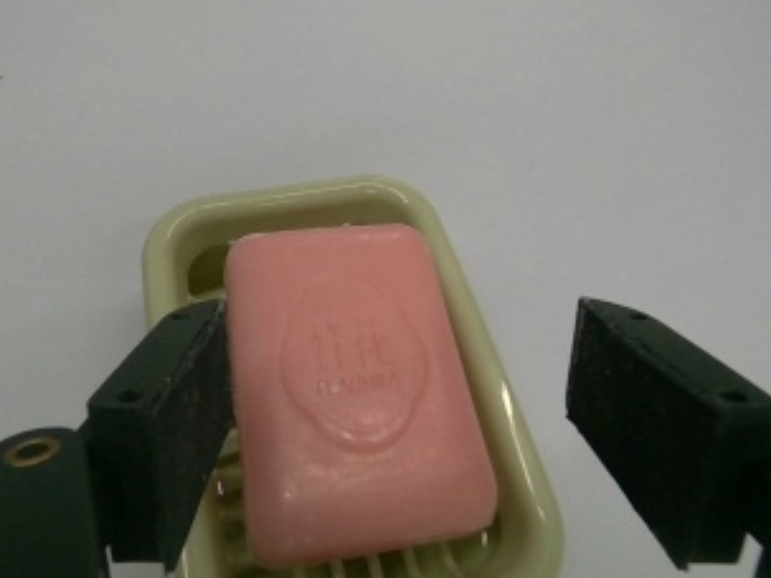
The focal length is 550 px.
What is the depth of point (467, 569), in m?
0.123
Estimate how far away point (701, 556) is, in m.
0.071
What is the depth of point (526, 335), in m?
0.182
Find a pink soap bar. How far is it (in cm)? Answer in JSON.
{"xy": [356, 386], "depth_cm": 12.3}
